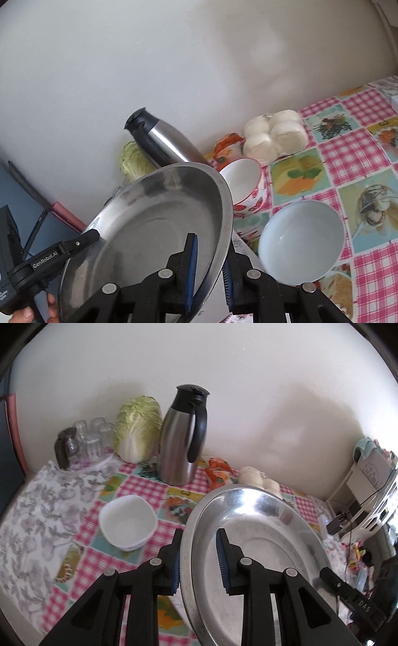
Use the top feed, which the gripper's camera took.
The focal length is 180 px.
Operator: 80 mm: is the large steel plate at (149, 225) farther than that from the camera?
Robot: yes
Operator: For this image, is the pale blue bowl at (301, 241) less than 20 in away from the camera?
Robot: yes
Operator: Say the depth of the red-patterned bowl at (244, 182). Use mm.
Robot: 365 mm or so.
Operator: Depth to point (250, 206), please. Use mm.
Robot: About 301 mm.
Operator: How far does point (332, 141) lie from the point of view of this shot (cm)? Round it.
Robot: Somewhere near 31 cm.
